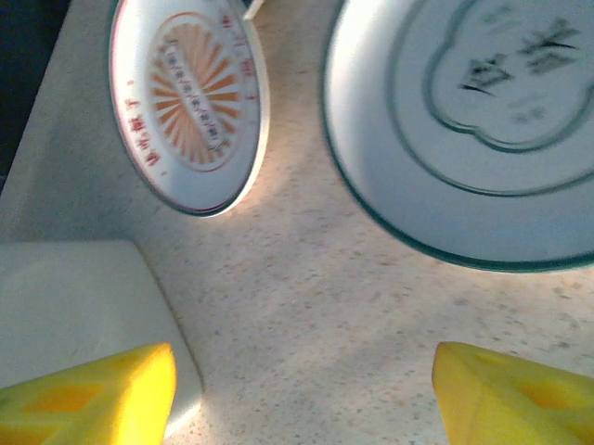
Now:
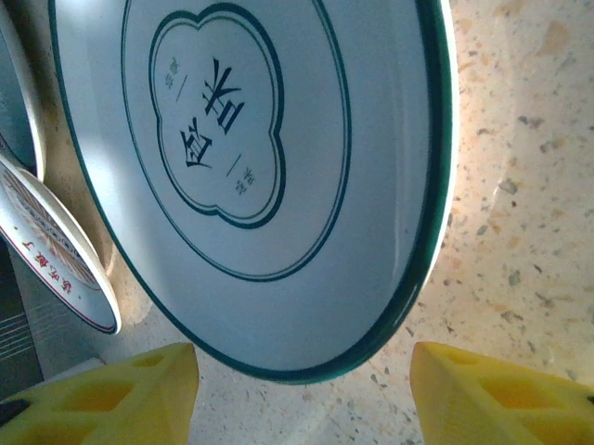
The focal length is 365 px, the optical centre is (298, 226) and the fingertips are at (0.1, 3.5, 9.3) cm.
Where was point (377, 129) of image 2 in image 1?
out of view
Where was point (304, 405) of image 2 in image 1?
[452, 308]
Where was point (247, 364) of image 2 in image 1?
[448, 252]
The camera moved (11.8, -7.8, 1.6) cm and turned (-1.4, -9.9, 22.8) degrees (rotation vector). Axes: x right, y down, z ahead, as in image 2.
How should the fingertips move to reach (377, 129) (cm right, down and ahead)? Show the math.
In image 1: out of view, so can't triangulate
Estimated depth ≈ 8.1 cm
Right of the camera = (x - centre x) * depth / focal length = (377 - 298) * 8.1 / 365 = 1.8 cm
Down from the camera = (y - centre y) * depth / focal length = (129 - 226) * 8.1 / 365 = -2.2 cm
From the fingertips = (right, down, depth) - fingertips = (1.8, -2.2, 8.1) - (0.1, 3.5, 9.3) = (1.7, -5.7, -1.2) cm
Would the fingertips close on that exact spot? no
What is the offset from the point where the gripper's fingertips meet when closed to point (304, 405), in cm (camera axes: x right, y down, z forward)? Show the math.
In image 1: (452, 308)
Lens distortion: small
With the camera's turn undone = (452, 308) rotated by (1.4, 9.9, -22.8) degrees = (552, 221)
Parallax in x = 552 - 304 = 248 px
Pixels from centre = 552 - 298 = 254 px
Depth = (focal length * move right - pixels from centre * move ahead) / parallax = (365 * 11.8 - 254 * 1.6) / 248 = (4307 - 406.4) / 248 = 3900.6 / 248 = 15.7 cm
Right of the camera = (x - centre x) * depth / focal length = (304 - 298) * 15.7 / 365 = 0.3 cm
Down from the camera = (y - centre y) * depth / focal length = (405 - 226) * 15.7 / 365 = 7.7 cm
From the fingertips = (right, down, depth) - fingertips = (0.3, 7.7, 15.7) - (0.1, 3.5, 9.3) = (0.2, 4.2, 6.4) cm
Would the fingertips close on that exact spot? no
